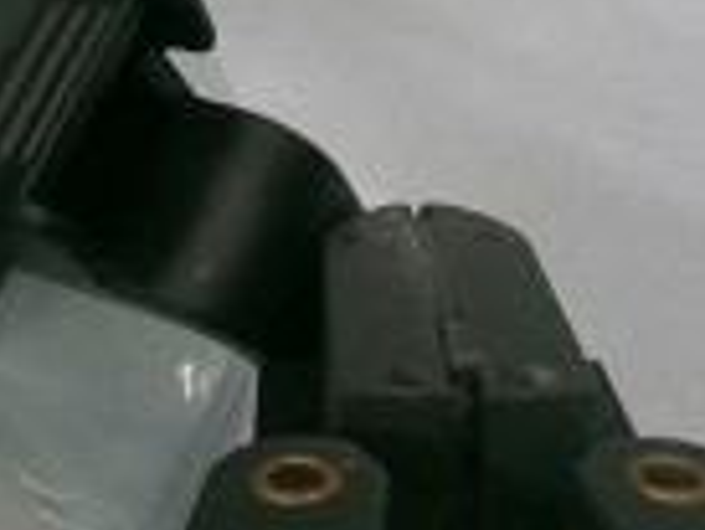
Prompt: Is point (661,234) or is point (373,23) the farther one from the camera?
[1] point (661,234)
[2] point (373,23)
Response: [2]

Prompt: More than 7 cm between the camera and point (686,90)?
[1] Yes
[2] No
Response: [1]

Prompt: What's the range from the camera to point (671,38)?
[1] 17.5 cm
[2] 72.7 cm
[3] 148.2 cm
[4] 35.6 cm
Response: [1]

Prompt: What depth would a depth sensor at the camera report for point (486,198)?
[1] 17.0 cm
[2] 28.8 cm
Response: [1]

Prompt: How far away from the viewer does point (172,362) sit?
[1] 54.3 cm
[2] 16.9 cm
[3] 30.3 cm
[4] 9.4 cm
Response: [2]

